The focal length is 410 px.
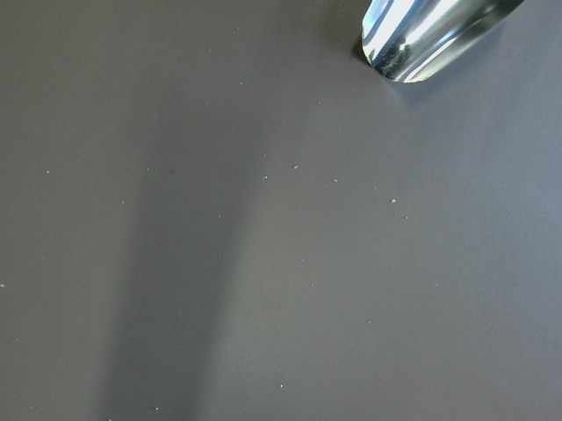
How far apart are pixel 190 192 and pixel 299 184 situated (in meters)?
0.09

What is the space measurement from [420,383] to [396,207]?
15.8 cm

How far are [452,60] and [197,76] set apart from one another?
202 mm

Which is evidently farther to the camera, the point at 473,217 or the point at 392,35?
the point at 473,217

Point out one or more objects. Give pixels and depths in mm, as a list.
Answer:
- metal scoop [430,30]: 309 mm

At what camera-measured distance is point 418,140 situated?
0.34 m

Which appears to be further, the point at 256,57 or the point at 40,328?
the point at 40,328

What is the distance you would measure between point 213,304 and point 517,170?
0.28 m

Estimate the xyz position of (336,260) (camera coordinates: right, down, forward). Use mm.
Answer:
(47, 44, 348)

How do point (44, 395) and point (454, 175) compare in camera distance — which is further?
point (44, 395)

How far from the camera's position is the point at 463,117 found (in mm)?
334

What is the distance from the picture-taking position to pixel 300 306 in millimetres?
353

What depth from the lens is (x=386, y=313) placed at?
351 mm

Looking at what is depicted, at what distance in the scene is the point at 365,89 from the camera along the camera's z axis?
1.096ft

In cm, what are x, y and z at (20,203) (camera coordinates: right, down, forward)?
(-22.6, -0.5, 35.0)

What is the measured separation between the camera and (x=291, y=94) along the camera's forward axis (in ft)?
1.10

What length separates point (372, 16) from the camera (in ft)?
1.02

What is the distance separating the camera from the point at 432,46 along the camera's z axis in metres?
0.31
